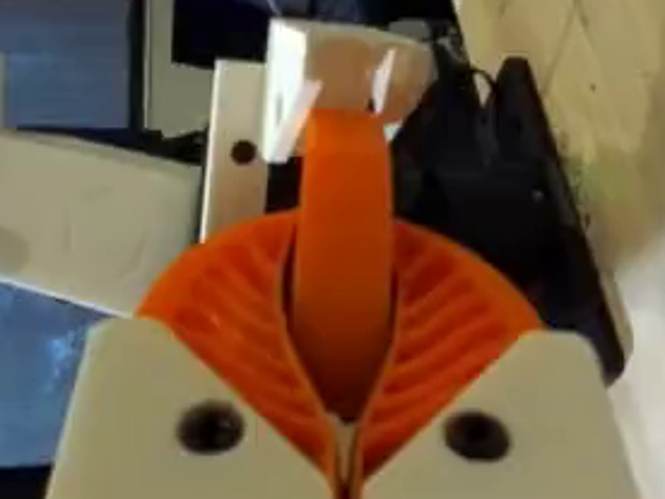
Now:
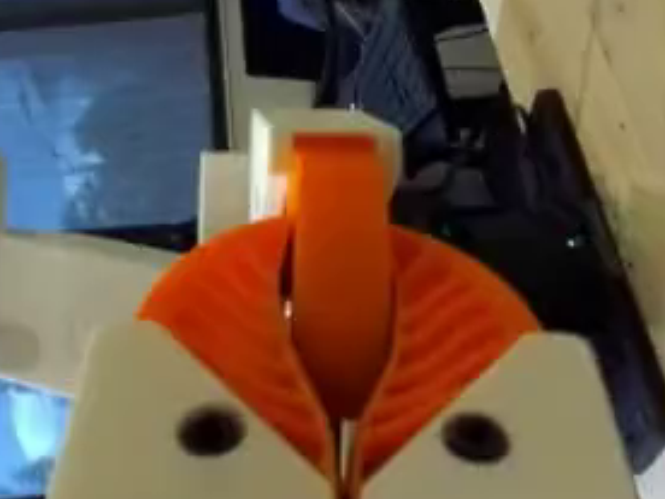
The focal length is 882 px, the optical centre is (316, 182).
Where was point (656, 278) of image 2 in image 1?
[614, 230]
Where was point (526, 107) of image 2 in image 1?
[491, 73]
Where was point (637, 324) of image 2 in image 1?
[590, 273]
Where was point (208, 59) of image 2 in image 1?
[129, 43]
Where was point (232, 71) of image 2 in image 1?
[155, 55]
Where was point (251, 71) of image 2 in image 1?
[177, 56]
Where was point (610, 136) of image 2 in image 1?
[580, 98]
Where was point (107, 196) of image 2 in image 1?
hidden
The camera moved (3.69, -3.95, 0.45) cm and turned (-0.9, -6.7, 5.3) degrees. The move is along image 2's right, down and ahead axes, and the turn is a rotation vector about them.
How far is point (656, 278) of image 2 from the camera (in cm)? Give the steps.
In image 1: (614, 230)
Lens distortion: small
With the camera's turn undone = (614, 230) rotated by (0.9, 6.7, -5.3) degrees = (737, 184)
Disparity in y = 184 - 278 = -94 px
Pixels from centre = 184 - 182 = 2 px
Depth = (focal length × move down - pixels from centre × move ahead) / disparity = (882 × (-3.95) - 2 × 0.45) / (-94) = (-3483.9 - 0.9) / (-94) = -3484.8 / (-94) = 37.1 cm
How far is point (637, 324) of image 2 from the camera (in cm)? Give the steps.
In image 1: (590, 273)
Lens distortion: small
With the camera's turn undone = (590, 273) rotated by (0.9, 6.7, -5.3) degrees = (714, 231)
Disparity in y = 231 - 324 = -93 px
Pixels from centre = 231 - 182 = 49 px
Depth = (focal length × move down - pixels from centre × move ahead) / disparity = (882 × (-3.95) - 49 × 0.45) / (-93) = (-3483.9 - 22.05) / (-93) = -3505.95 / (-93) = 37.7 cm
